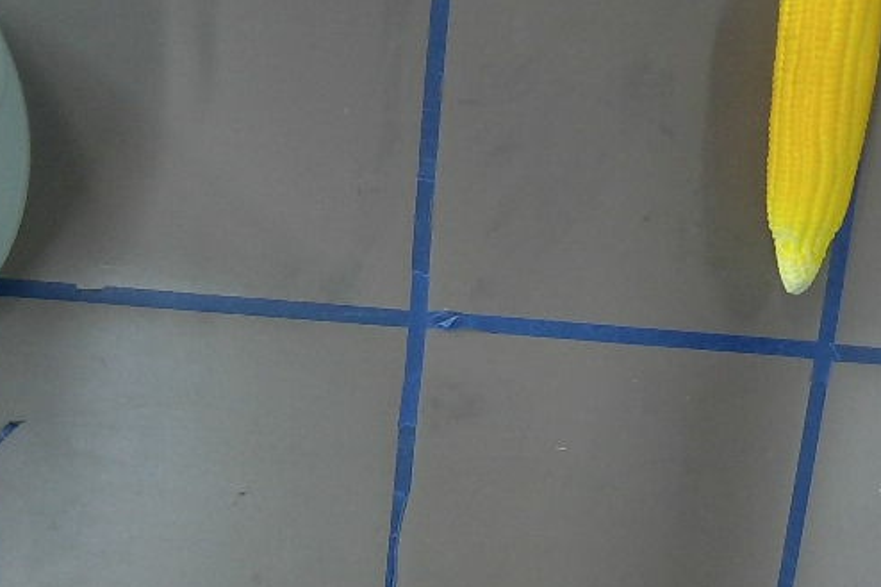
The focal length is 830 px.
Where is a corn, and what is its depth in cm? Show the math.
Pixel: (831, 8)
Endpoints: (771, 124), (863, 133)
Size in the image = √((863 − 771)² + (133 − 124)²) = 92 px
True size ≈ 4.5 cm
Distance = focal length × true size / size in the image = 830 × 4.5 / 92 = 40.6 cm
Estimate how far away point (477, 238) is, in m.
0.462
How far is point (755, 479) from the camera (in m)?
0.494
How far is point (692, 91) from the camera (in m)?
0.451
